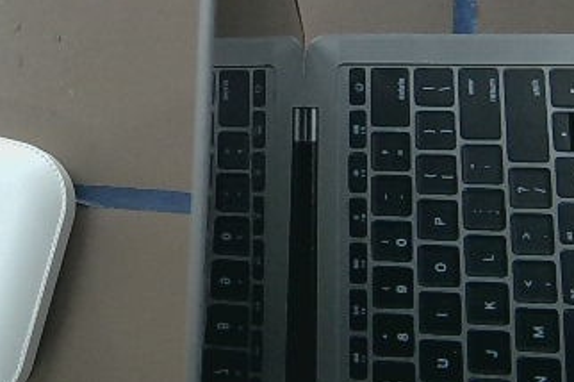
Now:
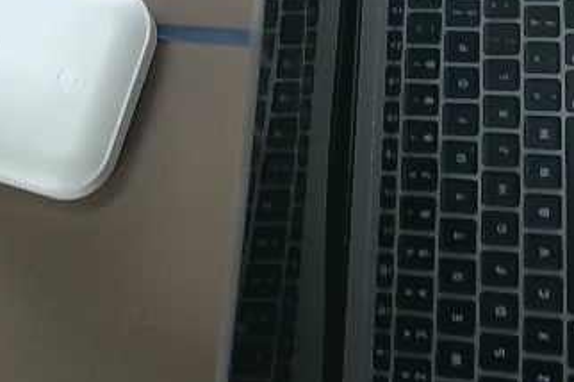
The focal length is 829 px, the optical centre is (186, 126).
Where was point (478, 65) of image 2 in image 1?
[458, 243]
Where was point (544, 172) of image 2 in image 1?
[541, 381]
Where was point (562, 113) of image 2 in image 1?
[559, 305]
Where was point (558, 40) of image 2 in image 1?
[550, 211]
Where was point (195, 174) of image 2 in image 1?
[127, 378]
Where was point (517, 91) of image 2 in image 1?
[505, 277]
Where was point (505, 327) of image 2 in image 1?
out of view
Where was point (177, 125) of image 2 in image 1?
[103, 317]
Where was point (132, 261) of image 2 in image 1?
out of view
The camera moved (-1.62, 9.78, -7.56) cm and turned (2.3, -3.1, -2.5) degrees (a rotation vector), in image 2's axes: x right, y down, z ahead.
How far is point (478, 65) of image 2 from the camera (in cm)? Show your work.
Match in image 1: (458, 243)
Lens distortion: small
Corrected for the turn = (458, 243) rotated by (-2.3, 3.1, 2.5) degrees = (504, 293)
Disparity in y = 293 - 65 = 228 px
Pixels from centre = 293 - 126 = 167 px
Depth = (focal length * move down - pixels from centre * move ahead) / disparity = (829 * 9.78 - 167 * (-7.56)) / 228 = (8107.62 - (-1262.52)) / 228 = 9370.14 / 228 = 41.1 cm
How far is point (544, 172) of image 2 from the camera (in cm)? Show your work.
Match in image 1: (541, 381)
Lens distortion: small
Corrected for the turn = (541, 381) rotated by (-2.3, 3.1, 2.5) degrees = (588, 442)
Disparity in y = 442 - 172 = 270 px
Pixels from centre = 442 - 126 = 316 px
Depth = (focal length * move down - pixels from centre * move ahead) / disparity = (829 * 9.78 - 316 * (-7.56)) / 270 = (8107.62 - (-2388.96)) / 270 = 10496.58 / 270 = 38.9 cm
